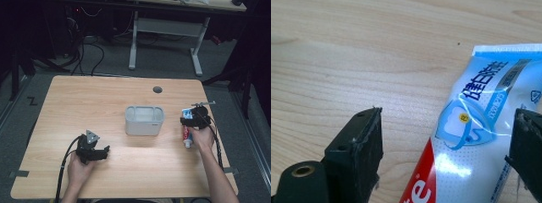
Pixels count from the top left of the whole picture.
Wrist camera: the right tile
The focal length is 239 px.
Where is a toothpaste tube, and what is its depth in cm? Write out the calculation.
Pixel: (452, 167)
Edge pixels: (436, 128), (505, 160)
Span in the image = √((505 − 436)² + (160 − 128)²) = 76 px
Physical span ≈ 3.7 cm
Depth = focal length × physical span ÷ span in the image = 239 × 3.7 ÷ 76 = 11.6 cm
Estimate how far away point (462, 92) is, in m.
0.13
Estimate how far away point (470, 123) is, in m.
0.12
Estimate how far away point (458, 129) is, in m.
0.12
